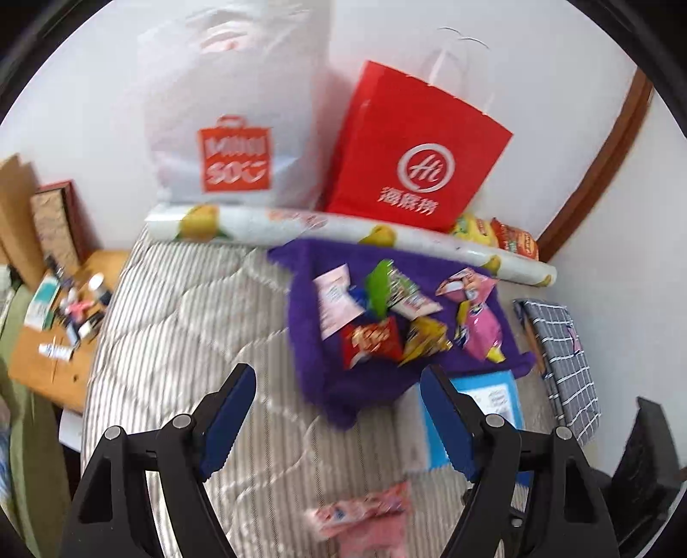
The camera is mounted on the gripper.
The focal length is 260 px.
Relative to the camera, the spot at (243, 510) sits at a depth of 170 mm.
The spot at (360, 308) has a depth from the camera of 295 mm.
distance from the spot at (325, 519) to the spot at (343, 453) is roughly 77 mm
The spot at (223, 253) appears at a camera distance of 334 mm.
